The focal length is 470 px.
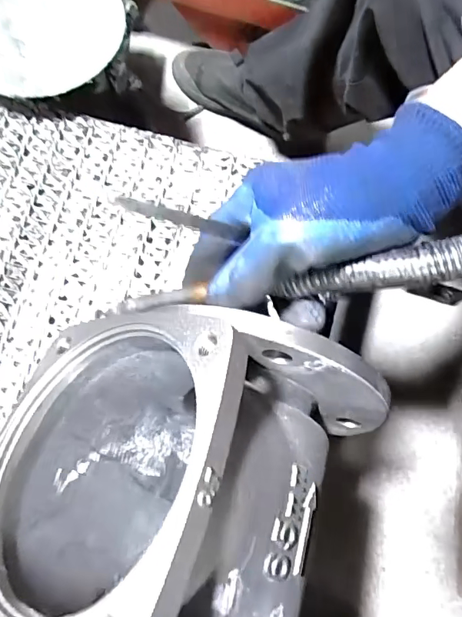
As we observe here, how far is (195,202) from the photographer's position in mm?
460

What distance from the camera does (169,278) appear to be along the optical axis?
1.463 feet

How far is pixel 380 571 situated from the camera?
56.3 centimetres

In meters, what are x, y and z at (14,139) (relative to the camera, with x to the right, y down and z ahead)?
(-0.217, -0.170, 0.476)

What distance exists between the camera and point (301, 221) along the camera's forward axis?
214mm

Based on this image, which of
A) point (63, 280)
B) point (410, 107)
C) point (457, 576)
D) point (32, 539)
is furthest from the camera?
point (457, 576)

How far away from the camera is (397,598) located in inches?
21.83

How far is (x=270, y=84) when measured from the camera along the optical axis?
0.505 metres

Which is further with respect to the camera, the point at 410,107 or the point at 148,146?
the point at 148,146

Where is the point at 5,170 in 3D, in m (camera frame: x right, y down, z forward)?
(-0.223, -0.138, 0.472)

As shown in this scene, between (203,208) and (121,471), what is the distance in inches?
9.88

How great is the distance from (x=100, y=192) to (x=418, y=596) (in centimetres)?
56.8

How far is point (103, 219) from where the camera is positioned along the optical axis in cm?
45.8

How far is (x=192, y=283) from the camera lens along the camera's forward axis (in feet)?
0.957

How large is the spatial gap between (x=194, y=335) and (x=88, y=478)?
13.5 cm

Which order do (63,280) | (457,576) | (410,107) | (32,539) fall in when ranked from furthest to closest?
(457,576) > (63,280) > (32,539) > (410,107)

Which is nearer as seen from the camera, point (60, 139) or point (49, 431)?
point (49, 431)

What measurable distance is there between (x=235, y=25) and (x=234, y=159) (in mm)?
293

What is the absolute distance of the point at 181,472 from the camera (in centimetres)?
34.5

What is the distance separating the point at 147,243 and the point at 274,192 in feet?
0.793

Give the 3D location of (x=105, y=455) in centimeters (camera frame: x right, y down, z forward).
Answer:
(-8.0, 9.4, 31.3)

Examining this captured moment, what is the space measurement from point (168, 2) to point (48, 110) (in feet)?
0.922

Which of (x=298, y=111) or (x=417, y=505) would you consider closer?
(x=298, y=111)
